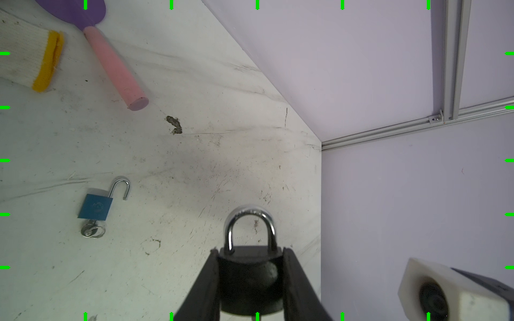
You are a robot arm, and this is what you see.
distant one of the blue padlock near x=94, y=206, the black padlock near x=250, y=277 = The blue padlock
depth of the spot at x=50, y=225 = 180 mm
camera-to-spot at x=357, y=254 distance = 599 mm
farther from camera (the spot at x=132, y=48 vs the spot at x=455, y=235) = The spot at x=455, y=235
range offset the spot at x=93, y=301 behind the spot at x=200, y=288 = 126 mm
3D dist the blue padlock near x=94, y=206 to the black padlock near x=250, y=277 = 210 mm
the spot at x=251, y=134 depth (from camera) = 436 mm
